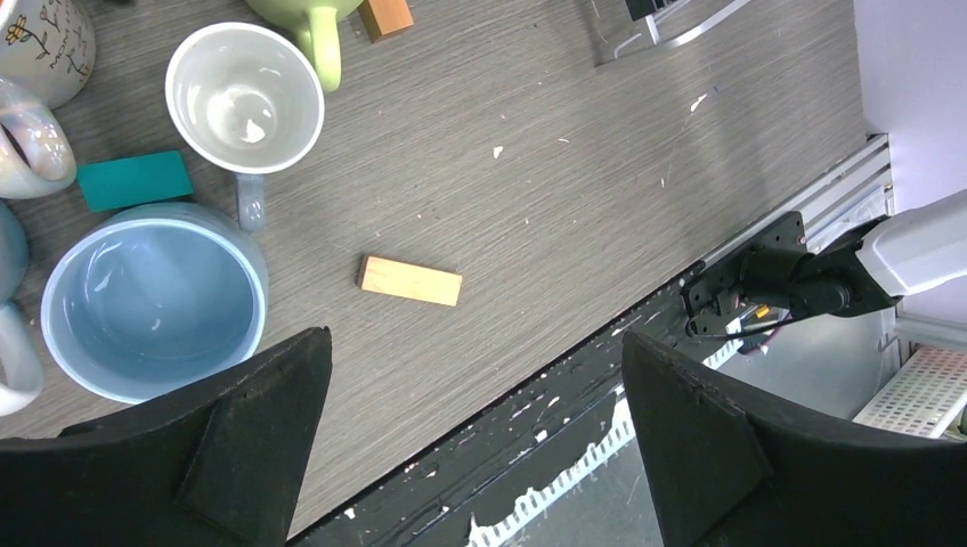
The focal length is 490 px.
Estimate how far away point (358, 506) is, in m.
0.385
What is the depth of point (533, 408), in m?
0.449
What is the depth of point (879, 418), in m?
0.691
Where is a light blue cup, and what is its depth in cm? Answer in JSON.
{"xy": [155, 293], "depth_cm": 29.4}
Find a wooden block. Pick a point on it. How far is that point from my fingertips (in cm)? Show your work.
Where the fingertips would meet: pixel (475, 335), depth: about 14.9 cm
Wooden block: pixel (393, 278), depth: about 35.6 cm
Ahead = object depth - fingertip depth = 35.6 - 14.9 = 20.7 cm
Right of the fingertips: about -6.2 cm
Down from the fingertips: about -1.6 cm
Straight-line distance = sqrt(ahead^2 + right^2 + down^2) = sqrt(20.7^2 + (-6.2)^2 + (-1.6)^2) = 21.7 cm
